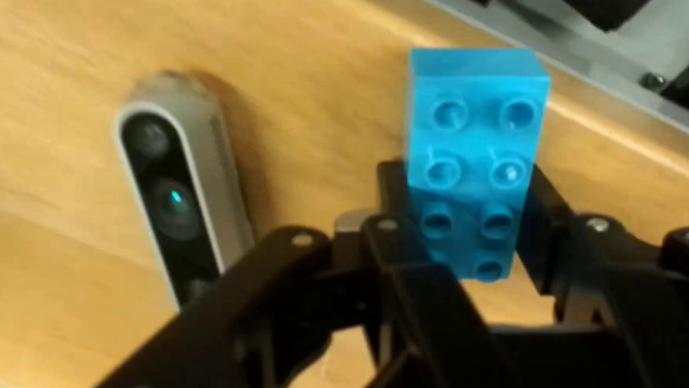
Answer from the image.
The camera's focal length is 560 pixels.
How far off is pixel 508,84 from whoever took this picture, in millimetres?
approx. 132 millimeters
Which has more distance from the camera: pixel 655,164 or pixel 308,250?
pixel 655,164
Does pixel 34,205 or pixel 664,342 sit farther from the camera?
pixel 34,205
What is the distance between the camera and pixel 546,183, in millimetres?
approx. 152 millimeters
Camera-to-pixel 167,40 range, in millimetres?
approx. 152 millimeters
